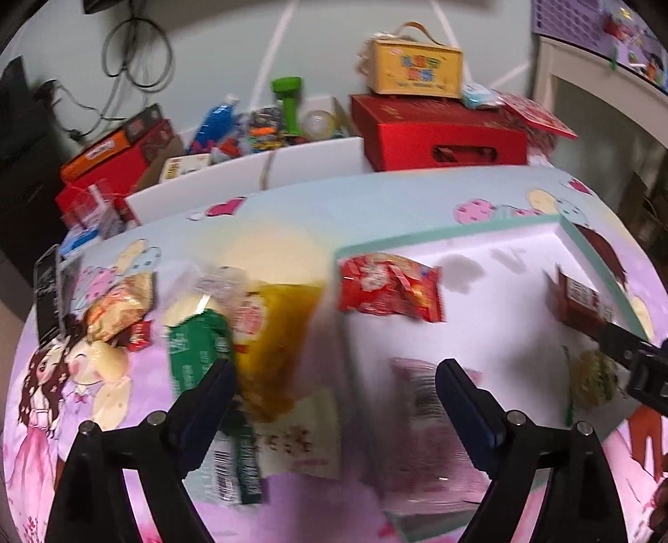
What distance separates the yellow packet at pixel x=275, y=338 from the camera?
17.7 centimetres

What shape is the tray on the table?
Rectangular

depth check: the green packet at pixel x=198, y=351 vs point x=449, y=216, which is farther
point x=449, y=216

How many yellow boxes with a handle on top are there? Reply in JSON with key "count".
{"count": 1}

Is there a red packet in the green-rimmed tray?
Yes, there is.

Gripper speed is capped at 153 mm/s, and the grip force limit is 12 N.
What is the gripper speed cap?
153 mm/s

